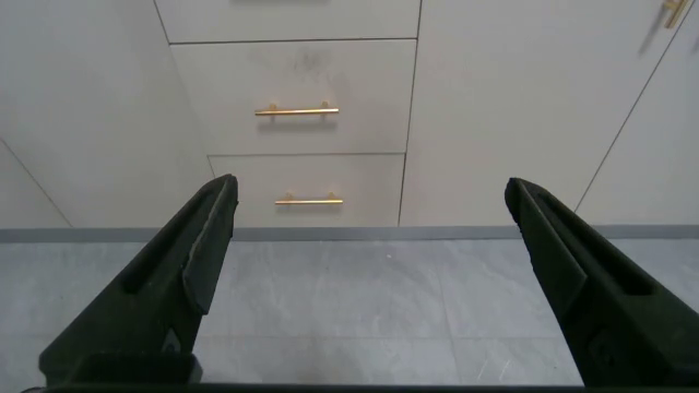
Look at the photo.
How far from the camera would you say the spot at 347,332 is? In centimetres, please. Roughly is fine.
79 cm
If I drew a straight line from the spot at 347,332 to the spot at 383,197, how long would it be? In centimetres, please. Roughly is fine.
32 cm
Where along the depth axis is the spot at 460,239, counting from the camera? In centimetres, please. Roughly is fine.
96 cm
